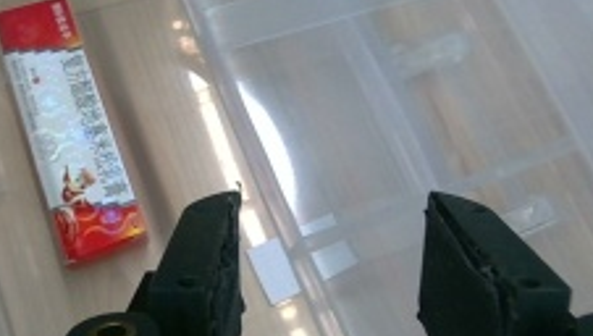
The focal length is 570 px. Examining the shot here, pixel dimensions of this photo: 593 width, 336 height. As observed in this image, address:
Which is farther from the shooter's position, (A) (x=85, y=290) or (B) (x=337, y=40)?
(B) (x=337, y=40)

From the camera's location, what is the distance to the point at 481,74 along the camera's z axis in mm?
362

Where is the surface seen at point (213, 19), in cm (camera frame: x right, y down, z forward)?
(-4.9, -8.8, 34.4)

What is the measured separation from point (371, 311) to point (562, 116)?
177 mm

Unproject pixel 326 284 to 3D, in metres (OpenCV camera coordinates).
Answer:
(0.016, 0.062, 0.297)

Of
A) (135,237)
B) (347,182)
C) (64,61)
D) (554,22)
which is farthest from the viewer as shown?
(554,22)

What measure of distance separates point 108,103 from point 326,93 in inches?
4.87

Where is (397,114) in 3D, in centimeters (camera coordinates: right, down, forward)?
(6.0, -3.1, 34.2)

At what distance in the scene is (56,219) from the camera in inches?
10.26

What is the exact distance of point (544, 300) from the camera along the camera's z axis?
2.81 inches

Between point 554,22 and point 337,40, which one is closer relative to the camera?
point 337,40

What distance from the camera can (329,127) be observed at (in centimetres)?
33.1

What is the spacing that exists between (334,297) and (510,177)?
13.1cm

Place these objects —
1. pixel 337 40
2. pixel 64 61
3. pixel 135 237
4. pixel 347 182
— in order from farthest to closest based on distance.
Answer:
pixel 337 40
pixel 347 182
pixel 64 61
pixel 135 237

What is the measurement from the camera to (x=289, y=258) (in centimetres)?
29.8

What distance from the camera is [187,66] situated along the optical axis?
33.0 centimetres

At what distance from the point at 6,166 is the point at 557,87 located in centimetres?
32.8

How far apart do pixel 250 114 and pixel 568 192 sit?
0.194 meters

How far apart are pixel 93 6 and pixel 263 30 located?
100mm

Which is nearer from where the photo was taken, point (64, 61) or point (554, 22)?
point (64, 61)

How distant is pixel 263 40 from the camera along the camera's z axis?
34.6cm

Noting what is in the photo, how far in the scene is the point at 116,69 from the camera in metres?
0.321

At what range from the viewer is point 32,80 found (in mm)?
283
